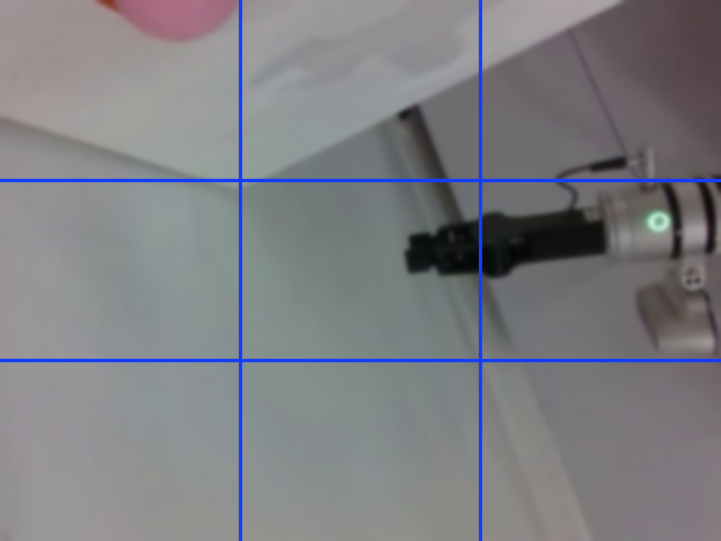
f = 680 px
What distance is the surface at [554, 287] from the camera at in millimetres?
1581 millimeters
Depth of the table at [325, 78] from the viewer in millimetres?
646 millimeters
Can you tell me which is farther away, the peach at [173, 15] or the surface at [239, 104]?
the surface at [239, 104]
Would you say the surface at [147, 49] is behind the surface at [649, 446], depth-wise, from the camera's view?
no
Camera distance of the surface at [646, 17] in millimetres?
1685 millimeters
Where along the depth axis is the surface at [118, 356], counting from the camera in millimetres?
573 millimeters
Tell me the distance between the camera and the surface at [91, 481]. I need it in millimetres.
508 millimeters
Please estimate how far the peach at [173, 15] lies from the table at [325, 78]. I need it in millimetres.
323 millimeters
